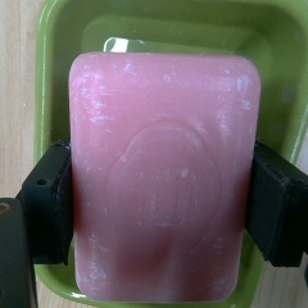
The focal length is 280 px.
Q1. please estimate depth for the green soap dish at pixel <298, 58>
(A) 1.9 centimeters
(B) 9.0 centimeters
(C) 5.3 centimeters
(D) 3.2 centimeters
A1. B

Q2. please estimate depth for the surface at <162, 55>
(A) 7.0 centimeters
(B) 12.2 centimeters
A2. A

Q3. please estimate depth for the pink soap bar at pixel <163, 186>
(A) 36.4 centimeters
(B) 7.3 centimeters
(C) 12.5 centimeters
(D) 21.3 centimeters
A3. B

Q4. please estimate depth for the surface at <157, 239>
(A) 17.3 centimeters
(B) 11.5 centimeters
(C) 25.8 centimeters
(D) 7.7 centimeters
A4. D

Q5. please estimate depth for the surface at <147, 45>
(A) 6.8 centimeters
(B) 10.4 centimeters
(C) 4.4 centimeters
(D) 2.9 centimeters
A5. B

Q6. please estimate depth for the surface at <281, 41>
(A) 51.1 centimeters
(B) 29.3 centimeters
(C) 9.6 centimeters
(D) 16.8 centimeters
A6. C

